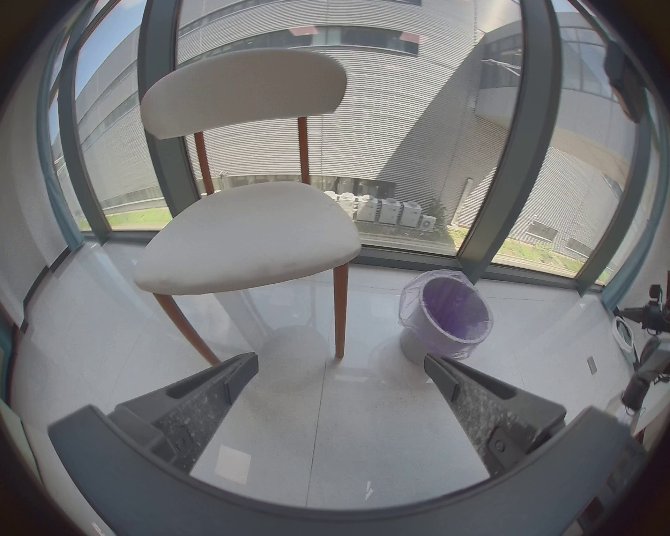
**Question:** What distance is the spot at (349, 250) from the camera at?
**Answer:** 242 millimeters.

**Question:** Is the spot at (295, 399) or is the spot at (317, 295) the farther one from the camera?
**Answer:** The spot at (317, 295).

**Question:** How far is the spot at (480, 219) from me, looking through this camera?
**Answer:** 676 millimeters.

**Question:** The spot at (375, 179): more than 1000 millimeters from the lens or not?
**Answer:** No.

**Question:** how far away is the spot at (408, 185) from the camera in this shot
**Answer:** 675 millimeters.

